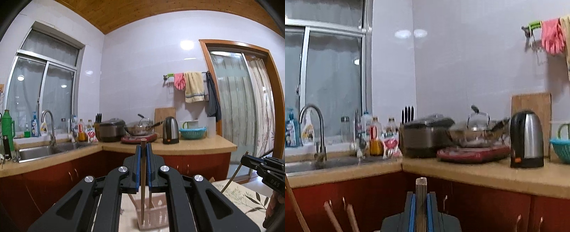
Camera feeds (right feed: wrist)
### Now determine: the surface at 421,213 or the surface at 493,195, which is farther from the camera?
surface at 493,195

### Now determine: the surface at 448,6 or the surface at 404,77, which is farther from the camera?
surface at 404,77

### Now determine: the surface at 480,44 or the surface at 513,169, which is farther from the camera?
surface at 480,44

### Camera distance of the surface at 325,26 in m? Leave out the unit.
1.54

### Estimate how far the surface at 480,44 lies from the surface at 493,195 in the physical scene. (in m) Leave out the unit.
1.08

